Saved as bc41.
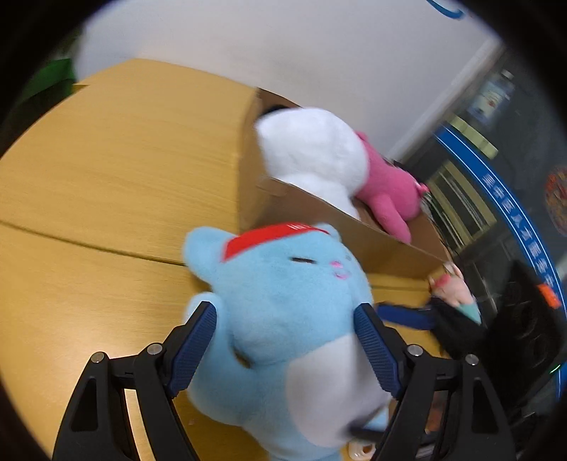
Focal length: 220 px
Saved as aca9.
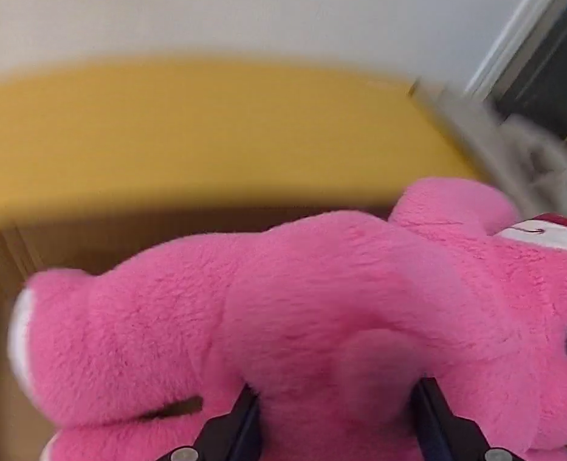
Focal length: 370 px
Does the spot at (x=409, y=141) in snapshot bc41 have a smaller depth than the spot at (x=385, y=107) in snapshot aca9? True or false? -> False
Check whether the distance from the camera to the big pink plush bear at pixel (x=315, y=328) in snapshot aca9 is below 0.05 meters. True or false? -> False
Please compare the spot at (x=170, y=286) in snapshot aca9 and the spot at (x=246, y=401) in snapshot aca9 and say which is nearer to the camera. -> spot at (x=246, y=401) in snapshot aca9
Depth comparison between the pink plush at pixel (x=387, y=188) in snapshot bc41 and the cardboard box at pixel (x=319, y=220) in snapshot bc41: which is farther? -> pink plush
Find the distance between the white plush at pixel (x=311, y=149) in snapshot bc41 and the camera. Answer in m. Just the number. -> 0.223
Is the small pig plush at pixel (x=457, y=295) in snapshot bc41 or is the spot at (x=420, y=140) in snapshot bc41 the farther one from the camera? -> spot at (x=420, y=140) in snapshot bc41
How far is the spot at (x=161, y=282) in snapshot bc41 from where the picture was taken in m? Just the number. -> 0.178
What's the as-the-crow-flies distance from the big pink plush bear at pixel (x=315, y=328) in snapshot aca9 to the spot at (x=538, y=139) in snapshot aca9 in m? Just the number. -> 0.660
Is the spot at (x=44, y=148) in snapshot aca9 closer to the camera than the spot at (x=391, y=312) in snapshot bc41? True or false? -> False
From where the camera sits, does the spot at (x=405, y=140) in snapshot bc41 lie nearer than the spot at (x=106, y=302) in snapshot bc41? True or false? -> False
